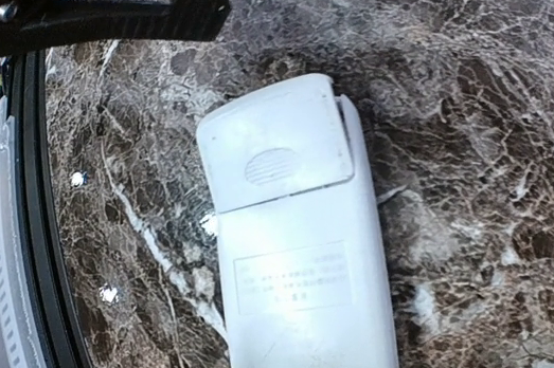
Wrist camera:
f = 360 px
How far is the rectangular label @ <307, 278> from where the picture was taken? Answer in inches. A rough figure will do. 4 in
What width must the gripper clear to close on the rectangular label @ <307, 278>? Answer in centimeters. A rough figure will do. 2 cm
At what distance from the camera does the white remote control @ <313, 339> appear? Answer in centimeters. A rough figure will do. 10 cm
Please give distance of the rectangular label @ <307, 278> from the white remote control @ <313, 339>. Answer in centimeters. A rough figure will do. 2 cm
